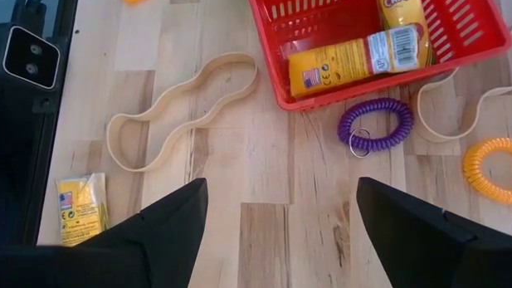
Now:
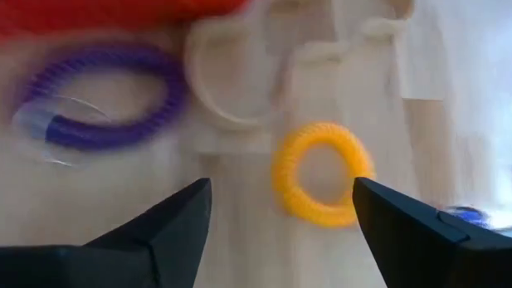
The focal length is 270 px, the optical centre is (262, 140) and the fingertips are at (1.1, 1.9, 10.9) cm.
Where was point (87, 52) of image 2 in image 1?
[361, 106]
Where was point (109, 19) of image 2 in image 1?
[372, 89]
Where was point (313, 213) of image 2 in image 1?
[494, 193]
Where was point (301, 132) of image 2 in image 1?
[485, 143]
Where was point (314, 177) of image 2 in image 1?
[494, 171]
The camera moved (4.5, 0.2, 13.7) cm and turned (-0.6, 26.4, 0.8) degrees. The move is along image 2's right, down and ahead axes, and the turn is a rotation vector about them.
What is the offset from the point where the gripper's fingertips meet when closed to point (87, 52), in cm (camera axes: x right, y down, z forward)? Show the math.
Same point in image 1: (361, 106)
Lens distortion: small
Corrected for the turn = (361, 106) rotated by (0.6, -26.4, -0.8) degrees = (232, 105)
Shift in x = 232 - 87 = 145 px
Pixels from centre = 232 - 262 = -30 px
Depth = (focal length * move right - pixels from centre * move ahead) / shift = (270 * 4.5 - (-30) * 13.7) / 145 = (1215 - (-411)) / 145 = 1626 / 145 = 11.2 cm
Right of the camera = (x - centre x) * depth / focal length = (87 - 262) * 11.2 / 270 = -7.3 cm
Down from the camera = (y - centre y) * depth / focal length = (52 - 140) * 11.2 / 270 = -3.7 cm
Offset = (right, down, depth) - fingertips = (-7.3, -3.7, 11.2) - (1.1, 1.9, 10.9) = (-8.4, -5.6, 0.3) cm
Between the fingers? no
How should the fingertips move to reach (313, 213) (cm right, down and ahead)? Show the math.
Same point in image 1: (494, 193)
Lens distortion: small
Corrected for the turn = (494, 193) rotated by (0.6, -26.4, -0.8) degrees = (331, 177)
Shift in y = 177 - 213 = -36 px
Pixels from centre = 177 - 140 = 37 px
Depth = (focal length * move down - pixels from centre * move ahead) / shift = (270 * 0.2 - 37 * 13.7) / (-36) = (54 - 506.9) / (-36) = -452.9 / (-36) = 12.6 cm
Right of the camera = (x - centre x) * depth / focal length = (313 - 262) * 12.6 / 270 = 2.4 cm
Down from the camera = (y - centre y) * depth / focal length = (213 - 140) * 12.6 / 270 = 3.4 cm
Offset = (right, down, depth) - fingertips = (2.4, 3.4, 12.6) - (1.1, 1.9, 10.9) = (1.3, 1.5, 1.7) cm
Between the fingers? no
